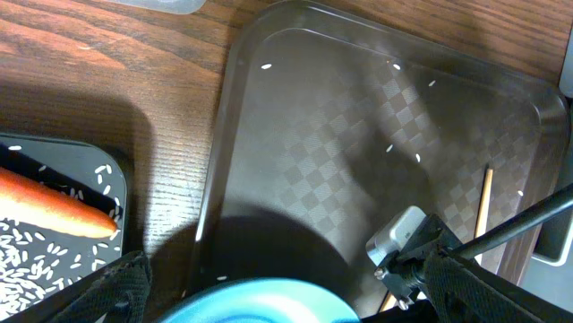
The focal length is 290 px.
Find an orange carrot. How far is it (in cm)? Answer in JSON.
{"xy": [54, 202], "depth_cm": 17.2}
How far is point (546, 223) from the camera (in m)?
0.265
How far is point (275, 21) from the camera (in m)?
0.194
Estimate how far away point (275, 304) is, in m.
0.219
